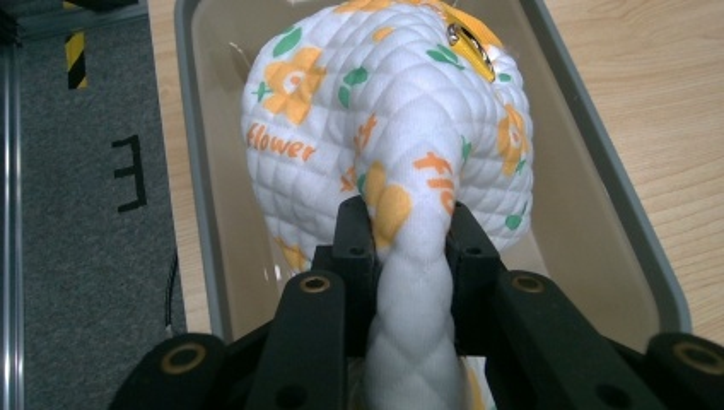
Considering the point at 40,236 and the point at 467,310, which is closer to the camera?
the point at 467,310

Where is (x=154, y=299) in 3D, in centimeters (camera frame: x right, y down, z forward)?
(-46.2, 21.5, 82.5)

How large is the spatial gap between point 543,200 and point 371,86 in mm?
174

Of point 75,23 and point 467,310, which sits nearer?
point 467,310

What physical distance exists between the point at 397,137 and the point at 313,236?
0.217ft

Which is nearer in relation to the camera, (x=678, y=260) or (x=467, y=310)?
(x=467, y=310)

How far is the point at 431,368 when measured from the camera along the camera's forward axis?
0.220ft

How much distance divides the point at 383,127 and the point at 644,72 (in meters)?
0.302

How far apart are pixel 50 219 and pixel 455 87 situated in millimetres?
1106

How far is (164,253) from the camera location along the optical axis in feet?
2.794

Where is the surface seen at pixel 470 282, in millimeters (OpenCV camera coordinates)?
(23, 17, 78)

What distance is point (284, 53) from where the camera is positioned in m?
0.133

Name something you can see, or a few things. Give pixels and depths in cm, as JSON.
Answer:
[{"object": "quilted cloth", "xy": [385, 128], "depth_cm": 8.7}, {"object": "bin", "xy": [617, 195], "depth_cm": 16.9}]

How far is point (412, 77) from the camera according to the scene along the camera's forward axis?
0.289 feet

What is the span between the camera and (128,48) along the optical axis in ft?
3.294

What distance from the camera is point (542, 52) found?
19.7 cm

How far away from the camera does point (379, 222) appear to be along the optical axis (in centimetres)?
8.3

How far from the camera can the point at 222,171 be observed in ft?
0.648
